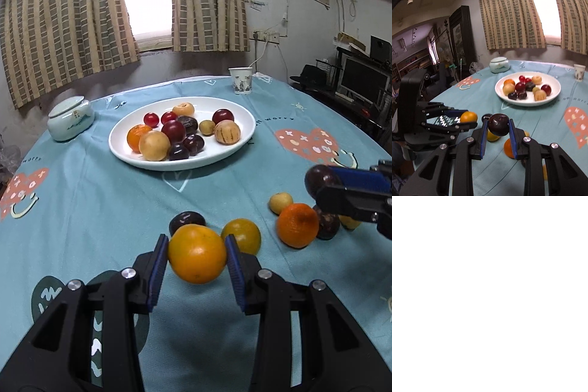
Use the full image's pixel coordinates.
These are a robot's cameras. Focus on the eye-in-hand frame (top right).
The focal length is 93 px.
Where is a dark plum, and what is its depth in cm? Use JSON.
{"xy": [498, 124], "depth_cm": 11.0}
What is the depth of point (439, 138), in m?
0.10
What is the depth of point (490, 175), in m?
0.13
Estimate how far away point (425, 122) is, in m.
0.11
